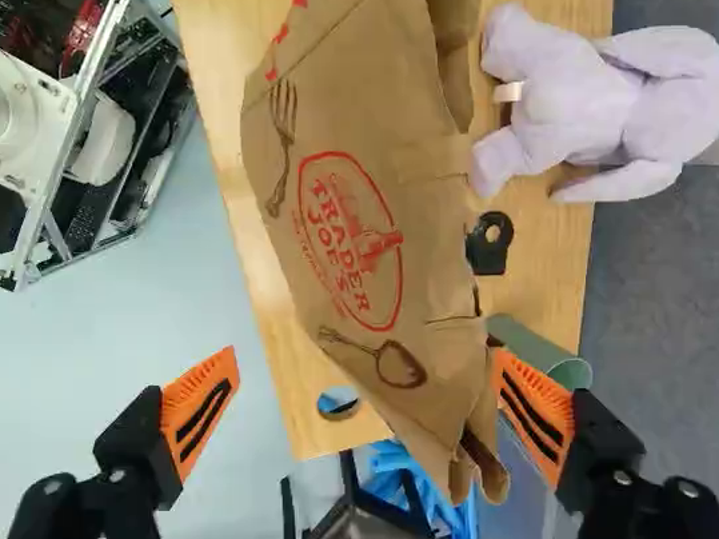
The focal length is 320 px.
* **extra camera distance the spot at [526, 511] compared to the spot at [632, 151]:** 0.659 meters
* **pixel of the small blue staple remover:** No small blue staple remover in this image
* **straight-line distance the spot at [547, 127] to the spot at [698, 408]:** 0.538 meters
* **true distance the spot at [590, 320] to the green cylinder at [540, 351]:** 0.321 meters
